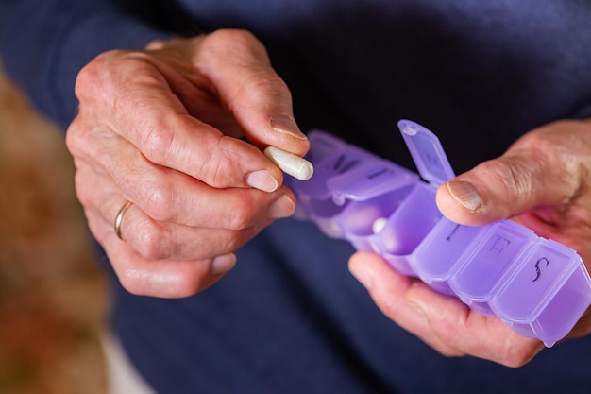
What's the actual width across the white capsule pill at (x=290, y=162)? Approx. 0.7 centimetres
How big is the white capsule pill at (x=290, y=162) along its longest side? Approx. 2.0 centimetres
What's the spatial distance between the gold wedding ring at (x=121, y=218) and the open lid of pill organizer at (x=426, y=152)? Approx. 12.6 centimetres
